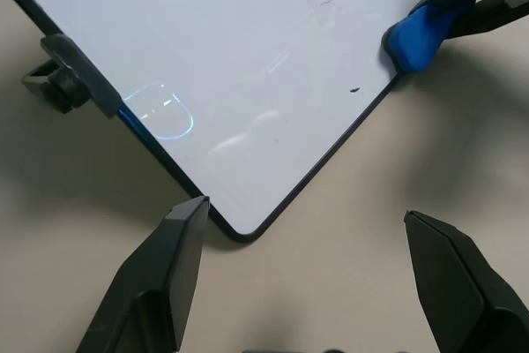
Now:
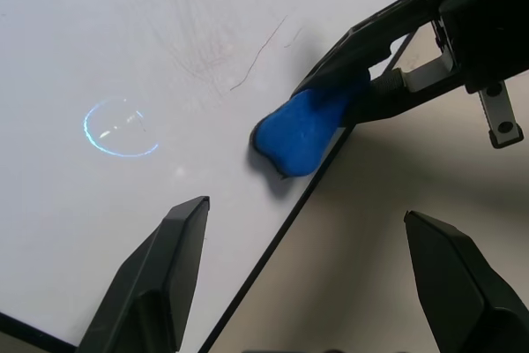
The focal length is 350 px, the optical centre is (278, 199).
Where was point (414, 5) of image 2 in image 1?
out of view
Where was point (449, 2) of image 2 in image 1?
out of view
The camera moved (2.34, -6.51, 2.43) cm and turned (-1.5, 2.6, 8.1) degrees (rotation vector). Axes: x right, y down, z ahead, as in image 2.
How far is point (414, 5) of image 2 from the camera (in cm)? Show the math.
In image 1: out of view, so can't triangulate
Depth: about 16.1 cm
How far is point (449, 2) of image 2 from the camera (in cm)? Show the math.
In image 1: out of view, so can't triangulate
Depth: about 14.3 cm
